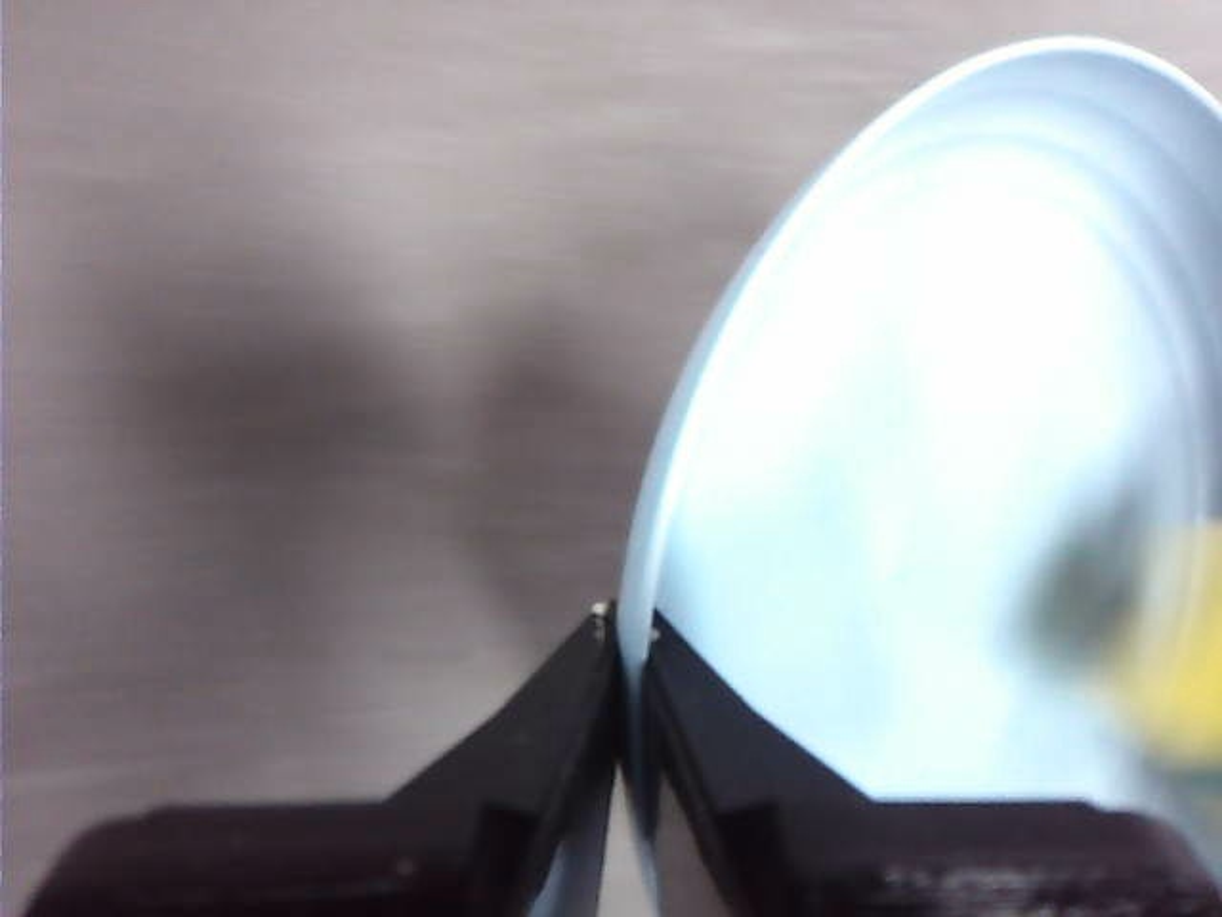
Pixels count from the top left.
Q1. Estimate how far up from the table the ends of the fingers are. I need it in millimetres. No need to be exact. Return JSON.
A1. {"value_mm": 119}

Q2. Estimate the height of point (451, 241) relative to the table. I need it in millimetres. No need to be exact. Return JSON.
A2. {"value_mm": 0}

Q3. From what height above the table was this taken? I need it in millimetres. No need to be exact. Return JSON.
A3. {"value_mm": 245}

